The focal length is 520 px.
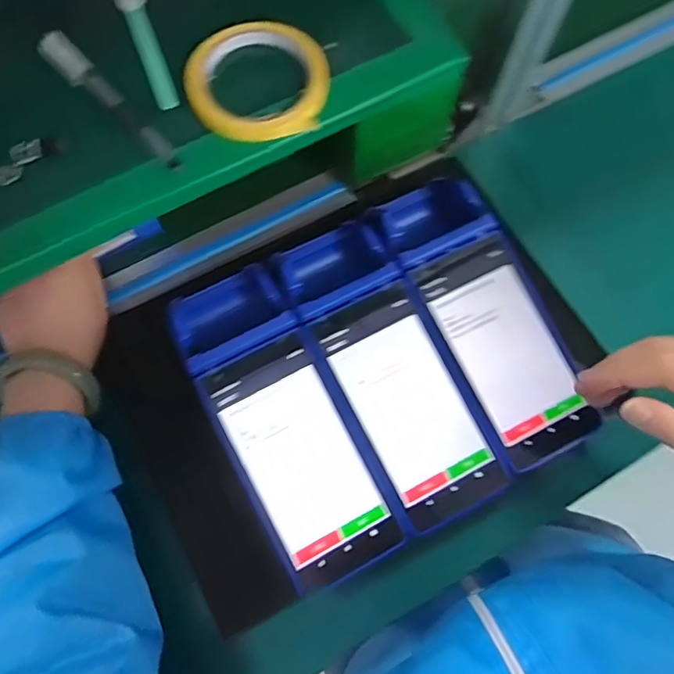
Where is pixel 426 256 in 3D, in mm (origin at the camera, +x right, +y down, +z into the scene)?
(65, -58, 382)

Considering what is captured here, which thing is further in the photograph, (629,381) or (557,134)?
(557,134)

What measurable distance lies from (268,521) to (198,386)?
0.100 m

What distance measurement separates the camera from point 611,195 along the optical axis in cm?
101.4

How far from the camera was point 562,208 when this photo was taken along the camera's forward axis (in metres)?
1.099

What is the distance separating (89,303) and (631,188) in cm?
97.9

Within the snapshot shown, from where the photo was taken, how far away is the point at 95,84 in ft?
1.174

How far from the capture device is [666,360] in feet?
0.878

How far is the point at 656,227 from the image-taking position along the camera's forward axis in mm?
977

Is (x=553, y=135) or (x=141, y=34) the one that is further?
(x=553, y=135)

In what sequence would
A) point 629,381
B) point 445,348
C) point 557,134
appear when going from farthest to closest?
point 557,134, point 445,348, point 629,381

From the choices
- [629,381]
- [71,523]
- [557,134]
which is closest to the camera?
[629,381]

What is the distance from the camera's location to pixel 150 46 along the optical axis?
14.95 inches

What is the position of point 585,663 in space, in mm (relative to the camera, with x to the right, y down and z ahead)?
(124, 163, 261)

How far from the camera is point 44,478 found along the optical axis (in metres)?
0.304

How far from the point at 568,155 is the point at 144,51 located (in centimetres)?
89.7

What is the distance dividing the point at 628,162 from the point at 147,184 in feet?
3.017

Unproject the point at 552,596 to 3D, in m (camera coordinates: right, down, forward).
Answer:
(0.126, 0.151, 0.305)

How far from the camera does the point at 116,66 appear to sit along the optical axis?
1.208 ft

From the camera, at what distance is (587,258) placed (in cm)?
111.2

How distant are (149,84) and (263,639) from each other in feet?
1.277

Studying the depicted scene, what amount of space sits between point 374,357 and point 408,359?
0.025 metres

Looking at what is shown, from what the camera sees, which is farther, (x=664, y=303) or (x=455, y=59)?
(x=664, y=303)
